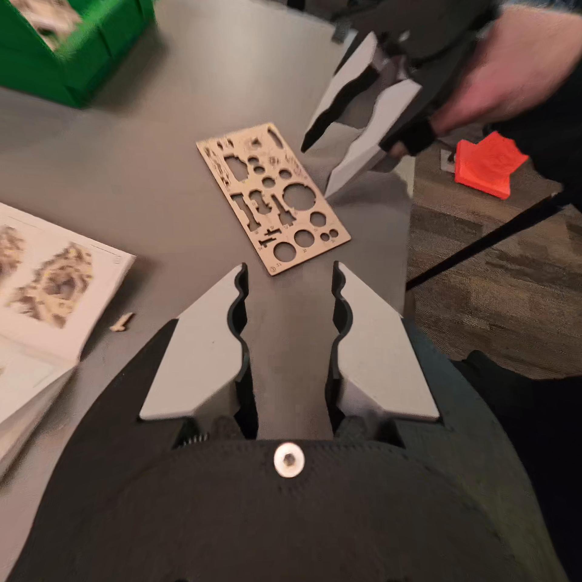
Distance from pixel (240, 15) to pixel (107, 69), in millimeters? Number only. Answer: 210
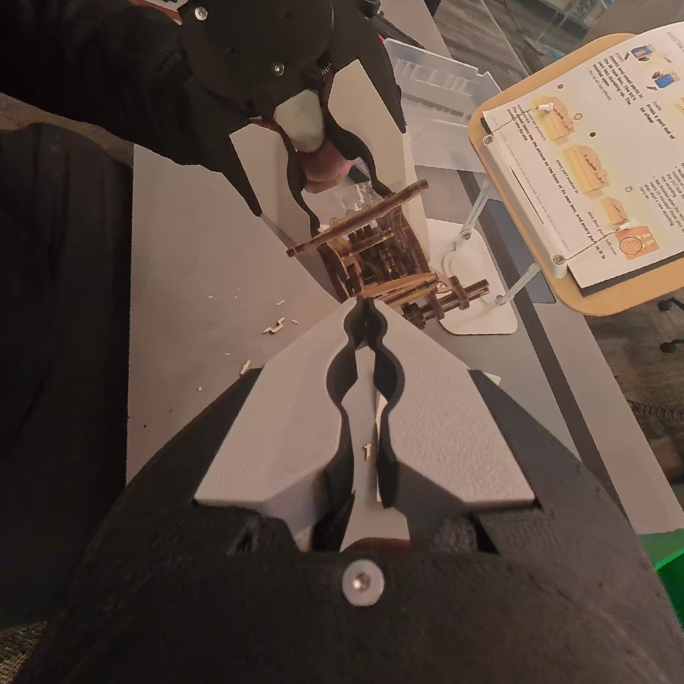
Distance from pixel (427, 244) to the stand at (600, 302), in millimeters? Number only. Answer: 316
